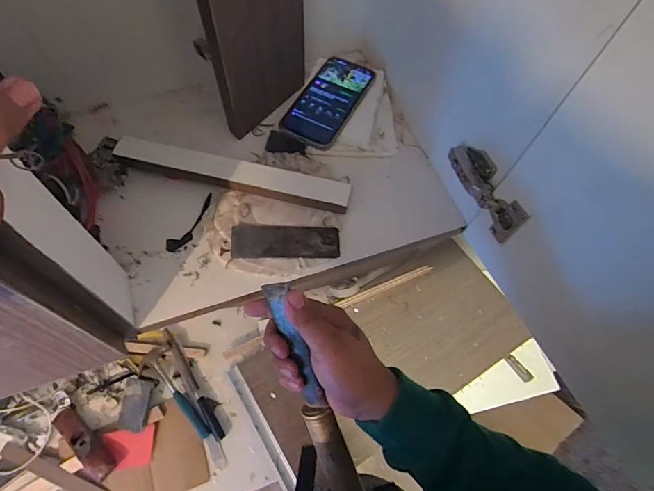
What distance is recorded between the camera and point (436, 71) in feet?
1.71

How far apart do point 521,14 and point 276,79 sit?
311 millimetres

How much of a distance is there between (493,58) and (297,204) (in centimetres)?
27.0

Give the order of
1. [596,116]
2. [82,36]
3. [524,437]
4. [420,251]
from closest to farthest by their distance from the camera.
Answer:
[596,116], [82,36], [420,251], [524,437]

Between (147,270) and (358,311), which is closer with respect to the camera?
(147,270)

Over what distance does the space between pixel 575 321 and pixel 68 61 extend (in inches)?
27.38

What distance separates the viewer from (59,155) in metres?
0.52

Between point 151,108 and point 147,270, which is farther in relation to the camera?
point 151,108

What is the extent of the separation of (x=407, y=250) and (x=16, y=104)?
3.245 feet

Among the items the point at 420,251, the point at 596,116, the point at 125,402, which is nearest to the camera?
the point at 596,116

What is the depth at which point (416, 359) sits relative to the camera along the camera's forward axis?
1050mm

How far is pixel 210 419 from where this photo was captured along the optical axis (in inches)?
37.26

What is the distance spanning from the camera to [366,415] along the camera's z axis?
350 mm

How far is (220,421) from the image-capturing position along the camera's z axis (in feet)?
3.12

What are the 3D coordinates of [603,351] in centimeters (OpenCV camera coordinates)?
(26.7, 10.3, 40.9)

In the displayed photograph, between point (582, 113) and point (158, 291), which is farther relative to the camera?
point (158, 291)

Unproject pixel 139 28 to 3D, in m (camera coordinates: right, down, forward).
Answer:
(-0.257, -0.296, 0.535)

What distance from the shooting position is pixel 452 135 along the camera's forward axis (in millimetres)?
517

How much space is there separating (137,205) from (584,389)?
0.57 metres

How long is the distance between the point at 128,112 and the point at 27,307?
39.7 cm

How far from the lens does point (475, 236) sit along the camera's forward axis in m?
0.51

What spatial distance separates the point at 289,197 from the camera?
1.723ft

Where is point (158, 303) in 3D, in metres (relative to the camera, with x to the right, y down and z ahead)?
(-0.199, 0.068, 0.460)
